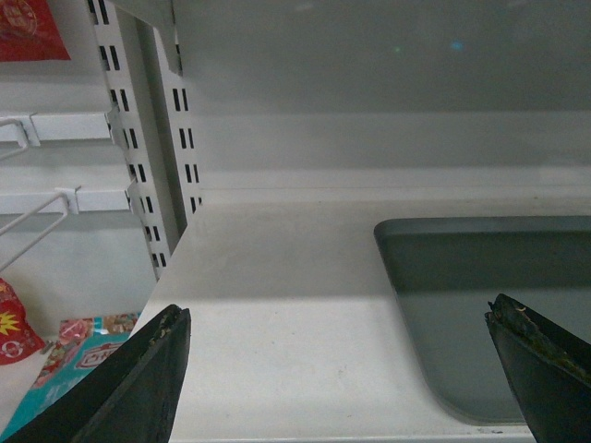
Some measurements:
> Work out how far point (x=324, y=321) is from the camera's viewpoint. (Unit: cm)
32.0 cm
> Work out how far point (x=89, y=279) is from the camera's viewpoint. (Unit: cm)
57.5 cm
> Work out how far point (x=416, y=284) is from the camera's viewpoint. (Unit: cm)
35.4 cm
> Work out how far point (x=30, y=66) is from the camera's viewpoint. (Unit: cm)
42.0 cm
